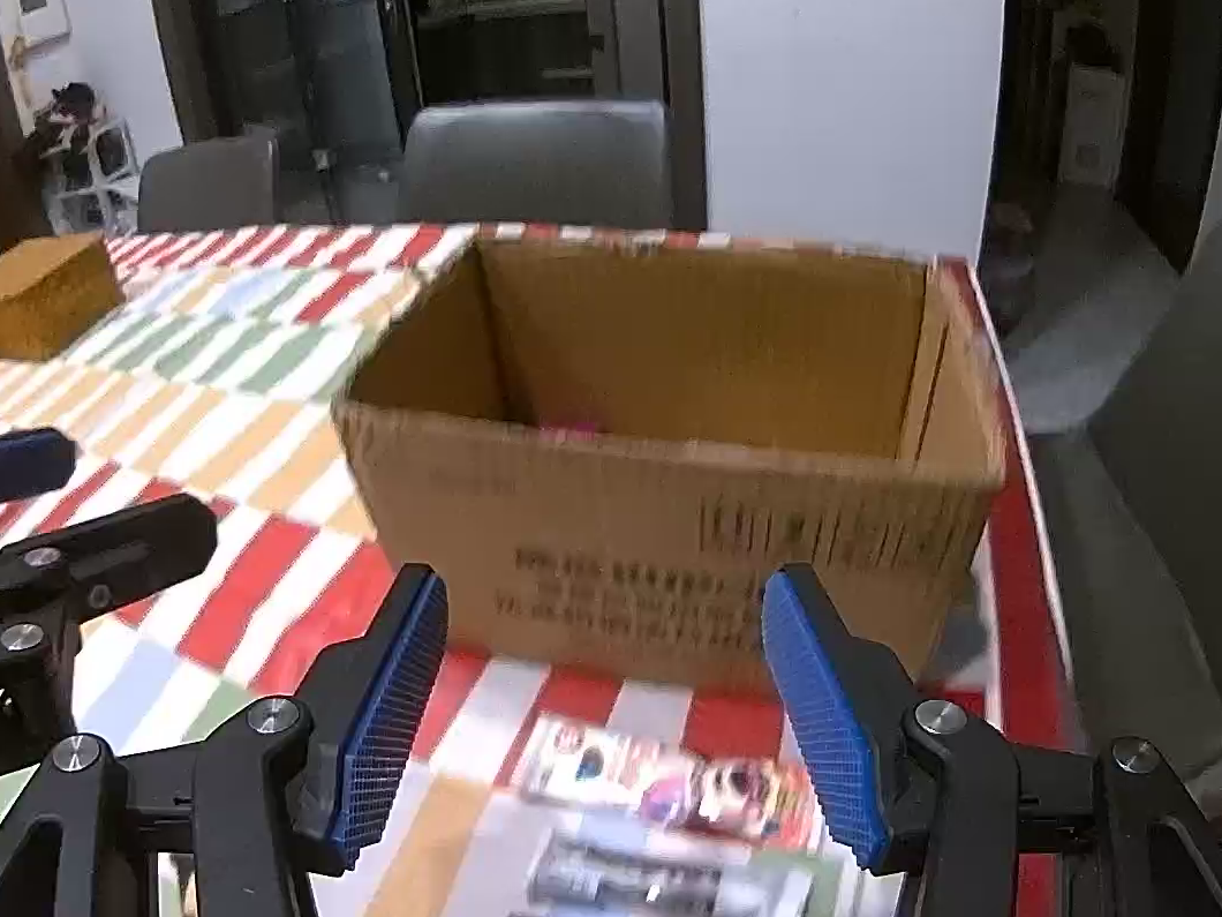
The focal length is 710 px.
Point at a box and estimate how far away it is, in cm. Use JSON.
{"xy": [617, 411], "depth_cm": 39.6}
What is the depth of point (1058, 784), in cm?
6.4
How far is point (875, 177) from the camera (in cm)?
132.4
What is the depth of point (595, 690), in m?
0.306
